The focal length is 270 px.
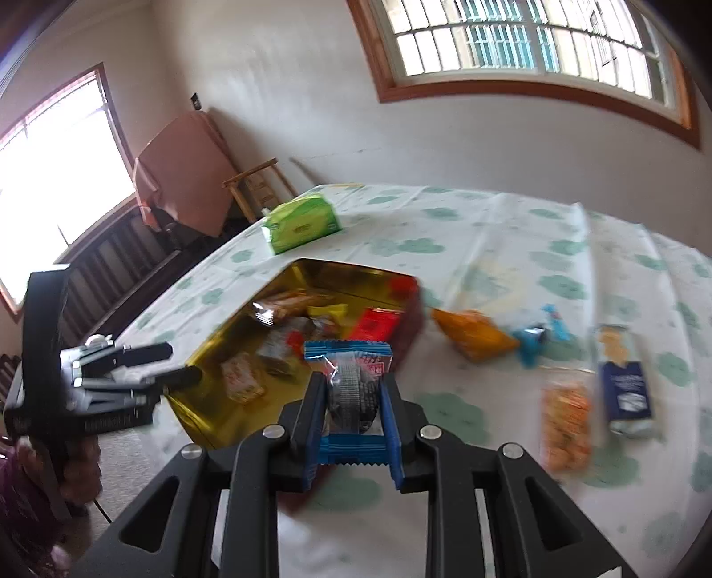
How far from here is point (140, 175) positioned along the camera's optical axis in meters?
1.450

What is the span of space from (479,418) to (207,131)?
2.603 metres

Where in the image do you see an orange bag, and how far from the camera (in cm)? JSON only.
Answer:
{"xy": [476, 336], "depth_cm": 21.3}

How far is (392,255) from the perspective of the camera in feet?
1.270

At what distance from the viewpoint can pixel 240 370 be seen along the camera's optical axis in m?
0.258

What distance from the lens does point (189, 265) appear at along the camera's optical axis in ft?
6.506

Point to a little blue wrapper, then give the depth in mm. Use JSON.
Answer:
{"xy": [534, 340], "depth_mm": 200}

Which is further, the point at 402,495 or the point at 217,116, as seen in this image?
the point at 217,116

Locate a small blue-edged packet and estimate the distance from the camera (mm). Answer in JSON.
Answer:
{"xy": [349, 378], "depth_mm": 115}

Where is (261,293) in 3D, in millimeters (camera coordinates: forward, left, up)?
(311, 106, 16)

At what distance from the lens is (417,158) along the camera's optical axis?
45.37 inches

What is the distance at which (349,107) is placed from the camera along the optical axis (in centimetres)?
114.9

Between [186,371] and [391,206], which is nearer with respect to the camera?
[186,371]

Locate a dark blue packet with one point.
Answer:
(623, 383)

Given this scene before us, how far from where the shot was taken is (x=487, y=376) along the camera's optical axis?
0.696 ft

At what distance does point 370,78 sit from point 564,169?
3.151 feet

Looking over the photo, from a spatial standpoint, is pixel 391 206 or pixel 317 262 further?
pixel 391 206

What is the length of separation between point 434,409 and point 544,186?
3.752 ft

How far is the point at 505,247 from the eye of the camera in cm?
33.6

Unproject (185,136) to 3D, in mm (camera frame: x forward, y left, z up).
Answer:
(1621, 1367, 1419)

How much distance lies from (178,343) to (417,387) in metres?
0.361
